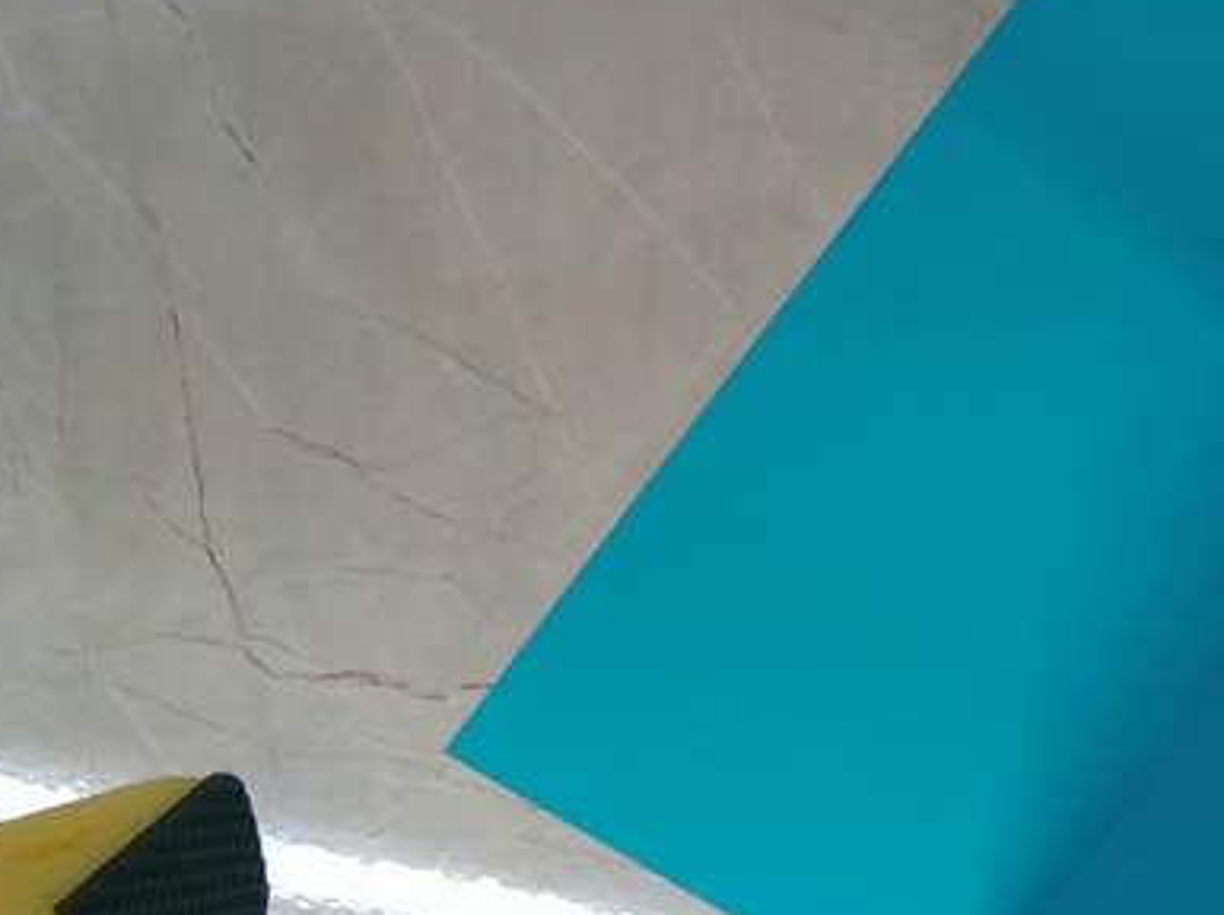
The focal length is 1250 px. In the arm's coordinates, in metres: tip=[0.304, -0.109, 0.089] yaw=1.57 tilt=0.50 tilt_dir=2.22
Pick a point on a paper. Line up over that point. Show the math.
Paper: at (1117, 401)
Spot straight below the gripper: (526, 566)
Error right in the picture ≈ 0.089 m
Error up in the picture ≈ 0.015 m
Picture right, in the arm's axes = (cos(yaw), sin(yaw)) = (cos(1.57), sin(1.57)) = (0.001, 1.000)
Picture up, in the arm's axes = (-sin(yaw), cos(yaw)) = (-1.000, 0.001)
Move = error right × picture right + error up × picture up = 0.089 × (0.001, 1.000) + 0.015 × (-1.000, 0.001) = (-0.015, 0.089) m
Goal = tip + move = (0.304, -0.109) + (-0.015, 0.089) = (0.289, -0.020) m
Distance to move = √((-0.015)² + 0.089²) = 0.090 m
Lined up to begin with (within 0.02 m)? 0.090 ≥ 0.02, so no
